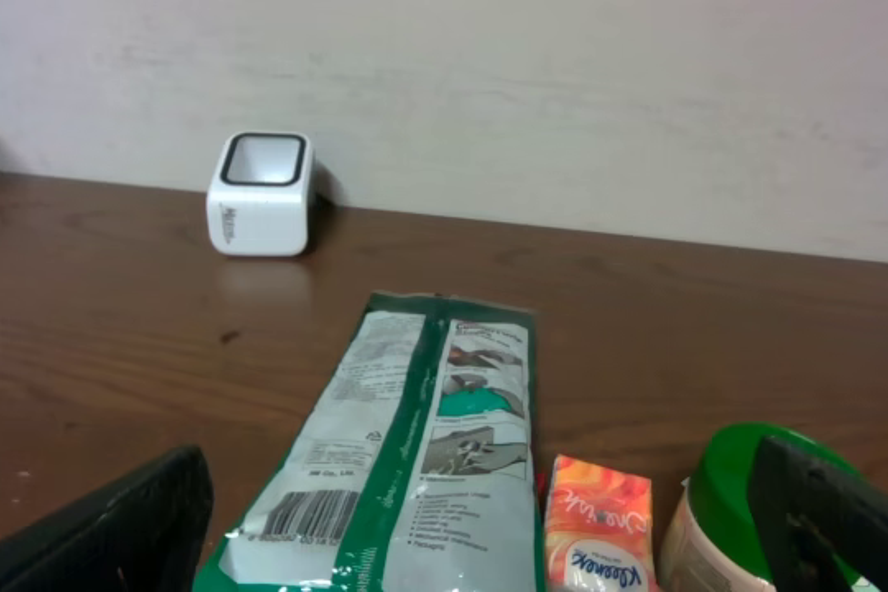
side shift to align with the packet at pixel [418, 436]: 2.9 cm to the left
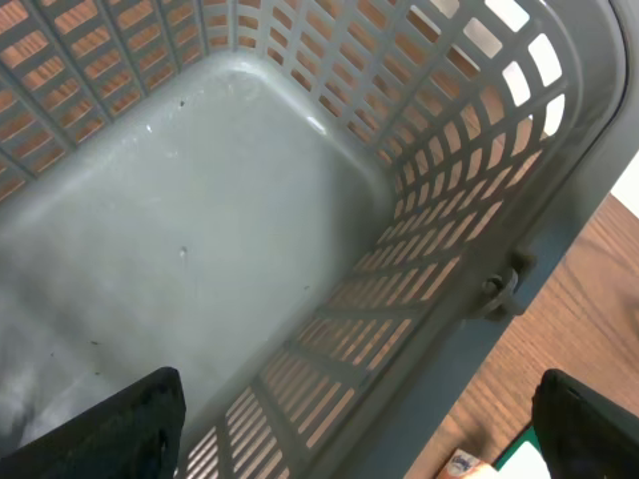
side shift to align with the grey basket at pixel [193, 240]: 13.7 cm to the left
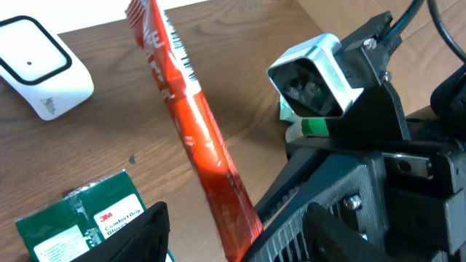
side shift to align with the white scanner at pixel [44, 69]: 26.3 cm to the left
